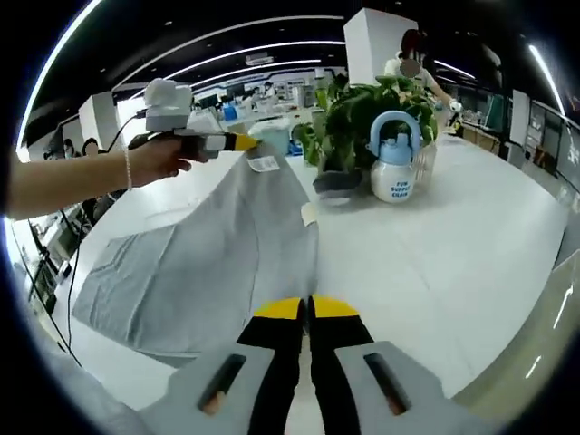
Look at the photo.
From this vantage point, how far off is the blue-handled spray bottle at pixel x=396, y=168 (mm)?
366mm

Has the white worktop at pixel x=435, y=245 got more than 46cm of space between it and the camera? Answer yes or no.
No

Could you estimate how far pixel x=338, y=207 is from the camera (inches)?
17.0in

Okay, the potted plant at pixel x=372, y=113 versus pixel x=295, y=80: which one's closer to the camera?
The potted plant at pixel x=372, y=113

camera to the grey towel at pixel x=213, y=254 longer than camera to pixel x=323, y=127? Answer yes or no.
No

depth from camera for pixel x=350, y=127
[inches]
15.5in

